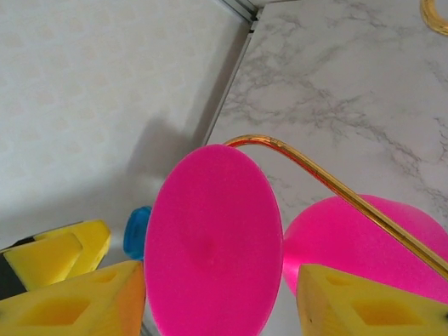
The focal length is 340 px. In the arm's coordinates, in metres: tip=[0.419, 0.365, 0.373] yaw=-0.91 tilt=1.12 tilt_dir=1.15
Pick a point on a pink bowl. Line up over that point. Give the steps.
Pink bowl: pixel (331, 236)
Going straight down, the gripper lands at: (248, 282)
Error right in the image: about -0.009 m, ignoring height (the point only appears right of the landing spot because of the viewpoint)
Error up in the image: about 0.028 m
Image right, in the arm's axes = (cos(yaw), sin(yaw)) = (cos(-0.91), sin(-0.91)) = (0.614, -0.790)
Image up, in the arm's axes = (-sin(yaw), cos(yaw)) = (0.790, 0.614)
Move = error right * image right + error up * image up = -0.009 * (0.614, -0.790) + 0.028 * (0.790, 0.614) = (0.017, 0.024) m
New position = tip + move = (0.419, 0.365) + (0.017, 0.024) = (0.436, 0.389) m
Distance to move = sqrt(0.017^2 + 0.024^2) = 0.029 m
Lined up already (within 0.02 m)? 0.029 >= 0.02, so no
